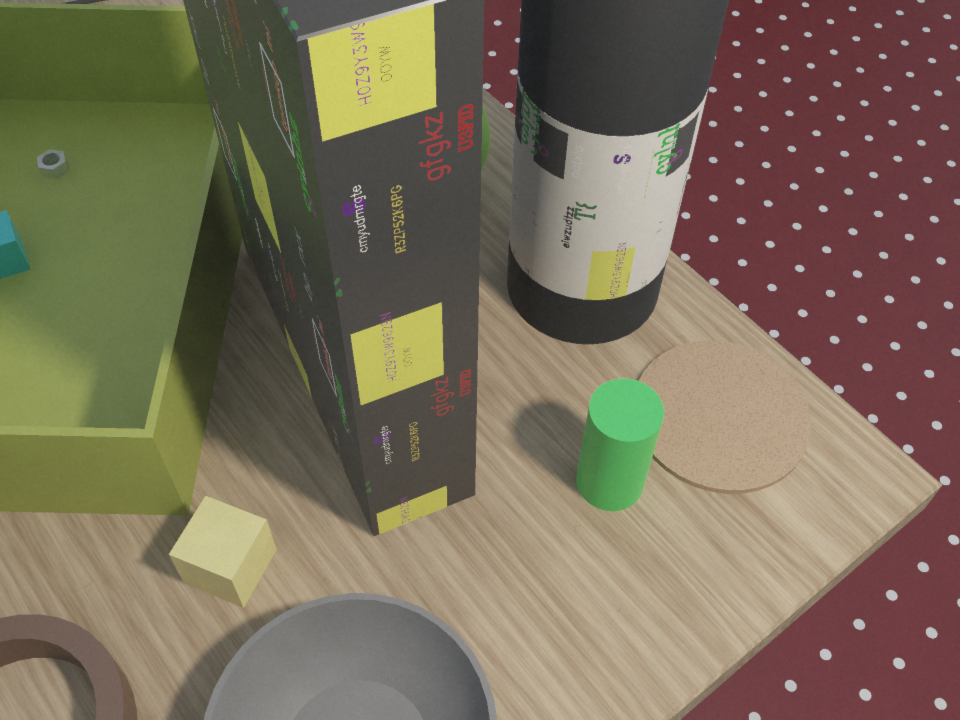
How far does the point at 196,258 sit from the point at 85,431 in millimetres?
109

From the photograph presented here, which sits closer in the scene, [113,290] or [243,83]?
[243,83]

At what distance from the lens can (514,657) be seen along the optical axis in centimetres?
49.4

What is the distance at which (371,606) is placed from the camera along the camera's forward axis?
47.3 cm

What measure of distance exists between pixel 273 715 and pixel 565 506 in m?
0.171

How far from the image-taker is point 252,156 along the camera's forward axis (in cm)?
45.3

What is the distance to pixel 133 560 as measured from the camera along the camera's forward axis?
51.9 cm

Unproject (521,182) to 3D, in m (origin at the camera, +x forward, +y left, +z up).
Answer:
(0.530, -0.020, 0.087)

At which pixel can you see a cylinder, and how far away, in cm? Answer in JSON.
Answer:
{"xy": [618, 443], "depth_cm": 48.5}

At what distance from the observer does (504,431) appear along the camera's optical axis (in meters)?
0.564

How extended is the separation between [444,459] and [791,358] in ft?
0.709

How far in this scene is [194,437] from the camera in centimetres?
54.1

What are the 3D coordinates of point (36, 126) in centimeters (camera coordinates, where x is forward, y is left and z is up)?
(68.7, 28.3, 14.9)

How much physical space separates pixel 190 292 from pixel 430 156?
0.751 feet

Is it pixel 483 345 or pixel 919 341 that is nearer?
pixel 483 345

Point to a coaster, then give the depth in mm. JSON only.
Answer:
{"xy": [727, 417], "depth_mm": 566}

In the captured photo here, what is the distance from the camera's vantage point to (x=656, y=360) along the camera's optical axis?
586 mm

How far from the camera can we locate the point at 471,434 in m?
0.491

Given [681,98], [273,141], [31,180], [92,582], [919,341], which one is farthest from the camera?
[919,341]
